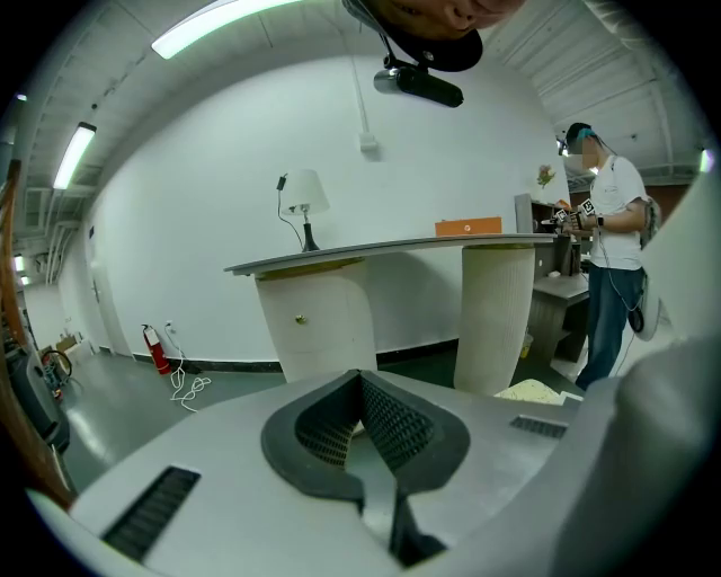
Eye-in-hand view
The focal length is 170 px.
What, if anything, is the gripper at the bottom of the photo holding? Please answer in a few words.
Nothing; it is empty.

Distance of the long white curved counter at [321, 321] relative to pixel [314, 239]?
59 cm.

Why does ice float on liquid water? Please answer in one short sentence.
Ice floats because it is less dense than liquid water.

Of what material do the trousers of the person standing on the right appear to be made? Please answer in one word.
Denim

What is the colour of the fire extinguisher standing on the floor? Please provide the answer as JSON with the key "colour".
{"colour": "red"}

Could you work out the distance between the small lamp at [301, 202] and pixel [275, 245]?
37 cm.

